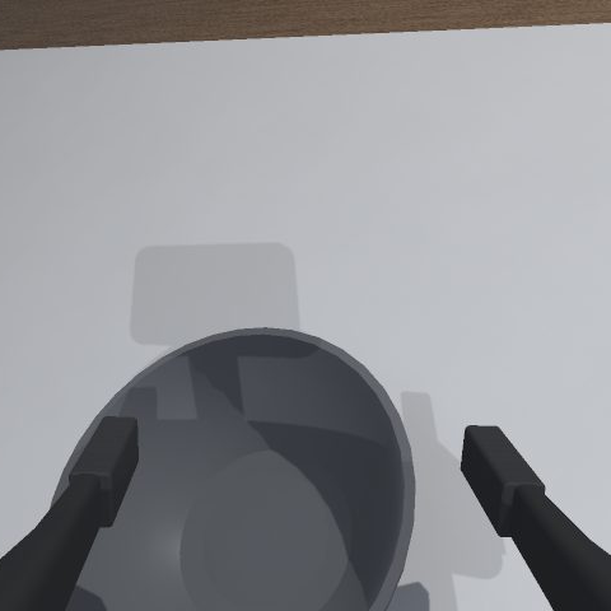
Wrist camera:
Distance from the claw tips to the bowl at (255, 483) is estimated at 3.0 in.
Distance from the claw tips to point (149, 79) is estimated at 15.1 in.
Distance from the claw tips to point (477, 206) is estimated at 6.5 in.
